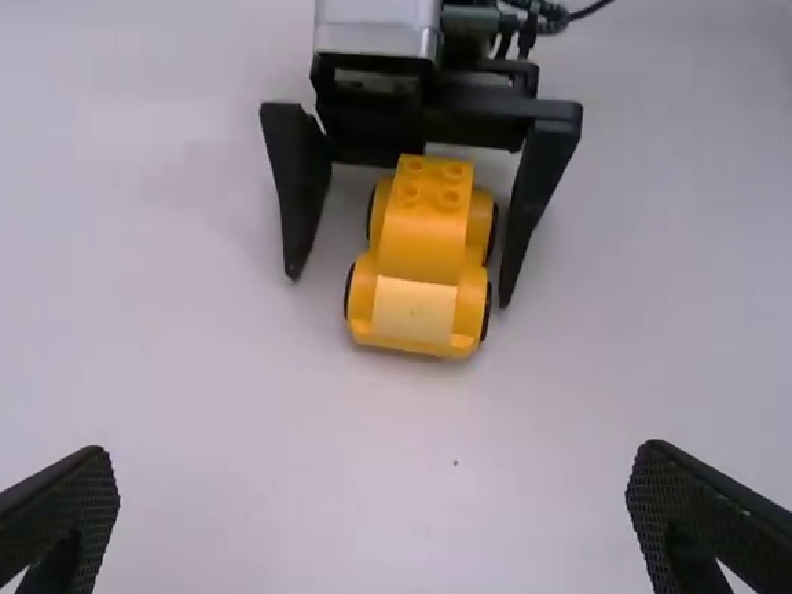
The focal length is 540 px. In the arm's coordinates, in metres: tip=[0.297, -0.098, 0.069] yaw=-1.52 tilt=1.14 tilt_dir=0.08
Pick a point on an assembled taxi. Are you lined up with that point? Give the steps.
Assembled taxi: at (424, 253)
Going straight down, the gripper lands at: (400, 585)
Error right in the picture ≈ 0.015 m
Error up in the picture ≈ 0.104 m
Picture right, in the arm's axes = (cos(yaw), sin(yaw)) = (cos(-1.52), sin(-1.52)) = (0.051, -0.999)
Picture up, in the arm's axes = (-sin(yaw), cos(yaw)) = (0.999, 0.051)
Move = error right * picture right + error up * picture up = 0.015 * (0.051, -0.999) + 0.104 * (0.999, 0.051) = (0.105, -0.010) m
New position = tip + move = (0.297, -0.098) + (0.105, -0.010) = (0.402, -0.108) m
Distance to move = sqrt(0.105^2 + (-0.010)^2) = 0.105 m
Lined up (within 0.02 m)? 0.105 >= 0.02, so no
